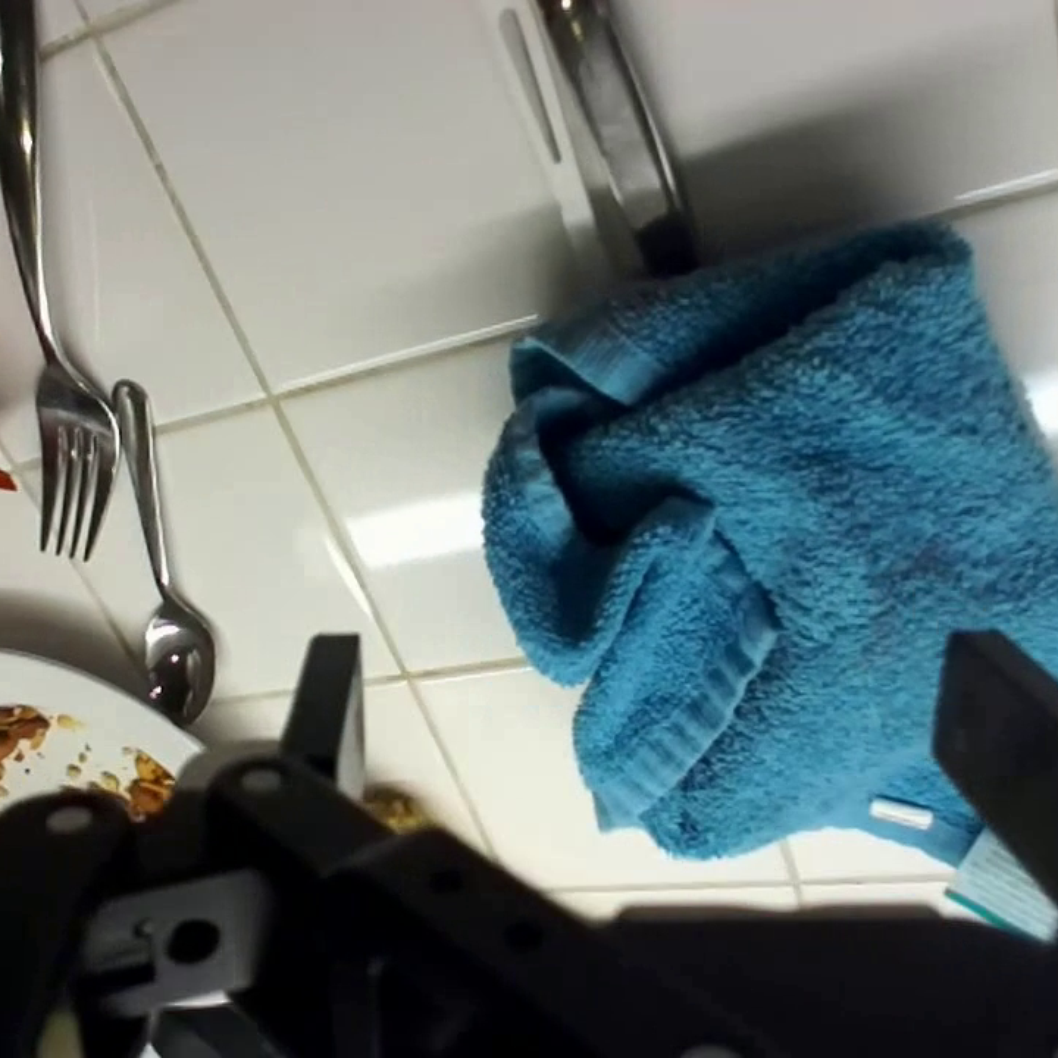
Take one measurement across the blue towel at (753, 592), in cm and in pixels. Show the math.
Real size ≈ 13.1 cm
Endpoints: (557, 680), (1048, 460)
Size in the image = √((1048 − 557)² + (680 − 460)²) = 538 px
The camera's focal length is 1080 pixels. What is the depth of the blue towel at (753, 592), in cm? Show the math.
Distance = focal length × real size / size in the image = 1080 × 13.1 / 538 = 26.3 cm
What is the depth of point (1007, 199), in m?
0.25
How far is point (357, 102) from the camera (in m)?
0.28
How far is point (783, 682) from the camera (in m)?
0.29
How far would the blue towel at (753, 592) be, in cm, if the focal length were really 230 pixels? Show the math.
Distance = focal length × real size / size in the image = 230 × 13.1 / 538 = 5.6 cm
